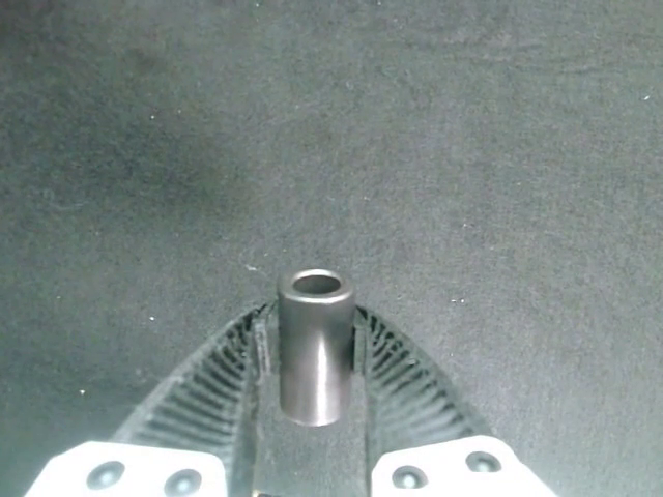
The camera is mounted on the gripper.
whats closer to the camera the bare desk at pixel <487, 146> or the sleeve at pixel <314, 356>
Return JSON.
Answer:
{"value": "sleeve"}
